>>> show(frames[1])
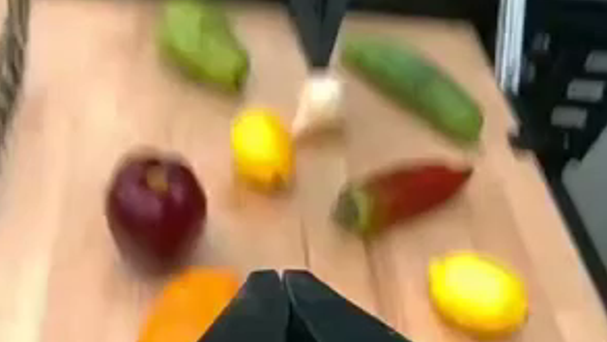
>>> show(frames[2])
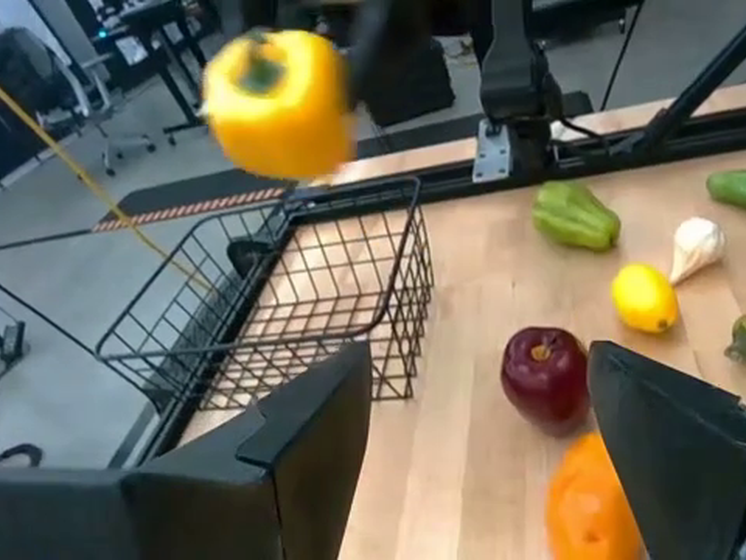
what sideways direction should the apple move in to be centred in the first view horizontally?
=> Right.
